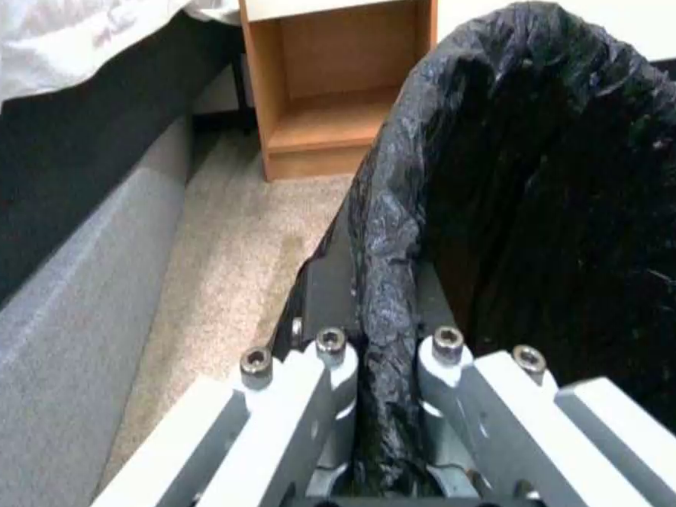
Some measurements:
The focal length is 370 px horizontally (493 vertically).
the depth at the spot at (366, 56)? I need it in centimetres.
104.6 centimetres.
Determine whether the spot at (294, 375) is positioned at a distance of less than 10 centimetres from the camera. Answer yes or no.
Yes.
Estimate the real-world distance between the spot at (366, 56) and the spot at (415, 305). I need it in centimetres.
103.9 centimetres.
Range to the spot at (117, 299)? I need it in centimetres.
48.2 centimetres.
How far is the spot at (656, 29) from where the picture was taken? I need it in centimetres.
99.0 centimetres.
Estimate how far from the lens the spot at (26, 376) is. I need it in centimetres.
32.9 centimetres.
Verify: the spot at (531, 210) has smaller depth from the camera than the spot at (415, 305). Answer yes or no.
No.
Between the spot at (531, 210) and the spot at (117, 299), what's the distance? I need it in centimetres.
49.0 centimetres.
